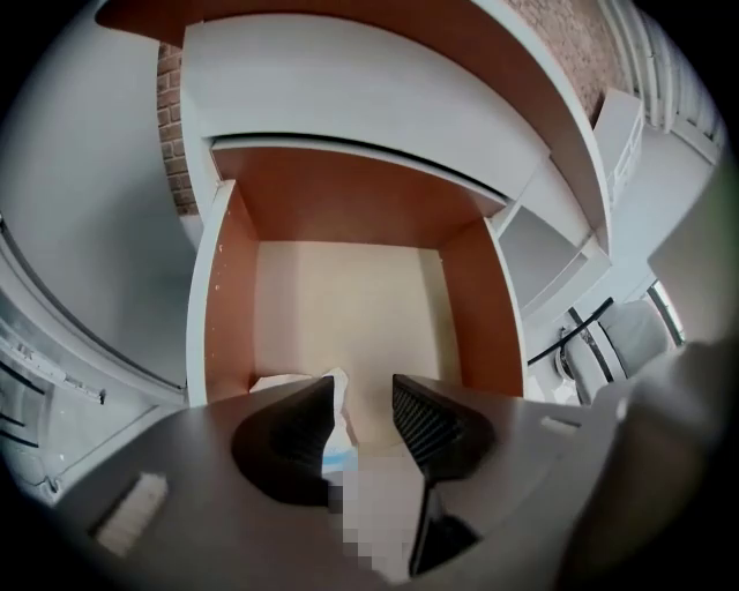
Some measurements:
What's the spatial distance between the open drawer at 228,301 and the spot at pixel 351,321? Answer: around 0.134m
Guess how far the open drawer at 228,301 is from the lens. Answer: around 0.123m
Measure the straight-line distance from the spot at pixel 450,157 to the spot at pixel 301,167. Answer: around 0.119m
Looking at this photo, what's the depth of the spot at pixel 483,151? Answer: around 0.105m
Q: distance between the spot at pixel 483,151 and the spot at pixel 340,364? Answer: around 0.256m
